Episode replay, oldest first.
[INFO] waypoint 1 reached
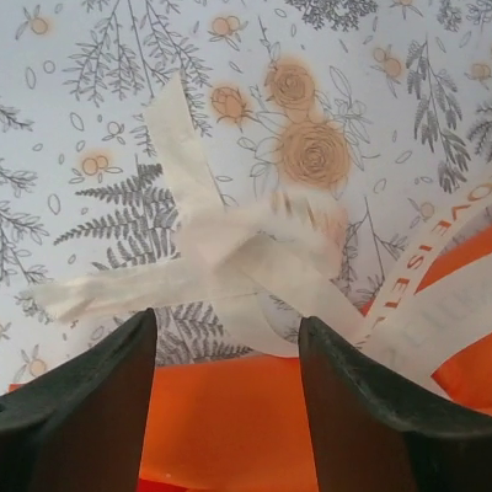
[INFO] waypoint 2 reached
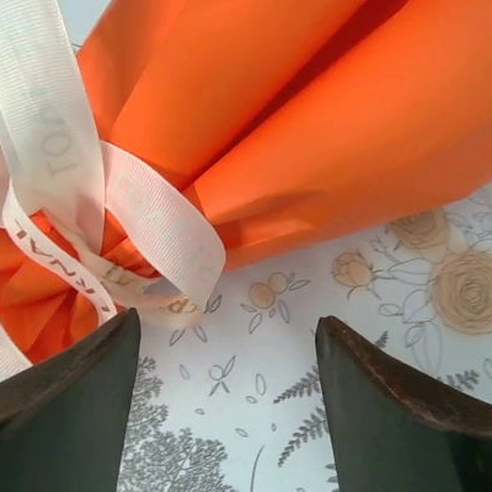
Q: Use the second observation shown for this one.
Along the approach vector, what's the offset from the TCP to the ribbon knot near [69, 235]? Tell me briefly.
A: Around 27 millimetres forward.
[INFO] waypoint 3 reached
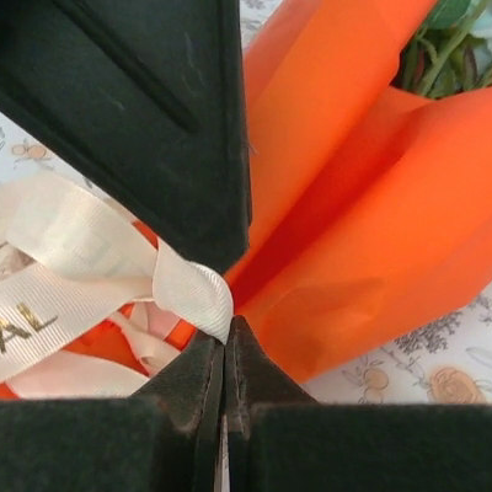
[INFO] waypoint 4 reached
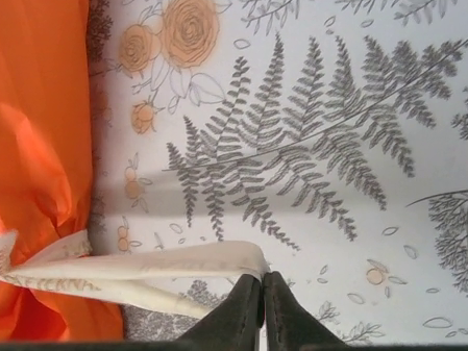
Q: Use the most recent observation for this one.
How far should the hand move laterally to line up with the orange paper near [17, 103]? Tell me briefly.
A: For the orange paper near [17, 103]: 129 millimetres to the left.
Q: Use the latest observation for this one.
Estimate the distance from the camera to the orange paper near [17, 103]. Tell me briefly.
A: 211 millimetres.
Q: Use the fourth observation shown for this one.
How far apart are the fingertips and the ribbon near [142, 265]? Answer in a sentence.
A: The fingertips are 53 millimetres from the ribbon near [142, 265].
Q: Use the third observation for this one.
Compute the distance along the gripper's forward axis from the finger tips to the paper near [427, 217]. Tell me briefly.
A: 68 millimetres forward.
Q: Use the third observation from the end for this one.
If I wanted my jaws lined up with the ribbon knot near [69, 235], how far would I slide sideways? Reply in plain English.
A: 52 millimetres to the left to line up with the ribbon knot near [69, 235].
